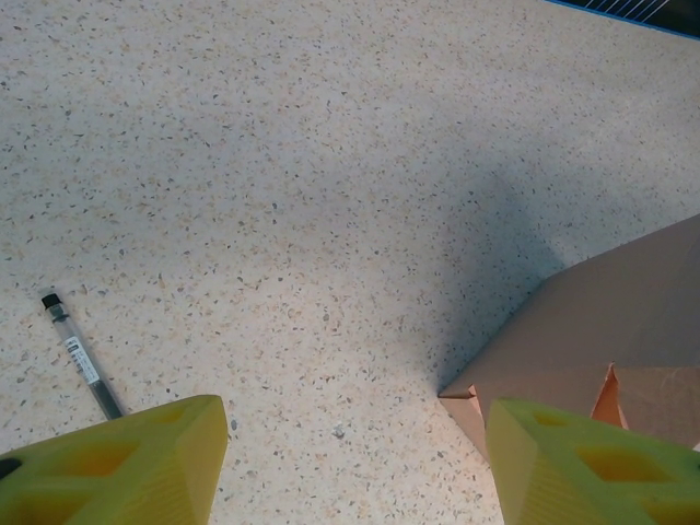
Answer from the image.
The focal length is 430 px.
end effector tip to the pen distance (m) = 0.188
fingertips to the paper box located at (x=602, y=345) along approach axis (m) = 0.090
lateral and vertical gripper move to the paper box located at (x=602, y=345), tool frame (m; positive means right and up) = (+0.113, -0.049)
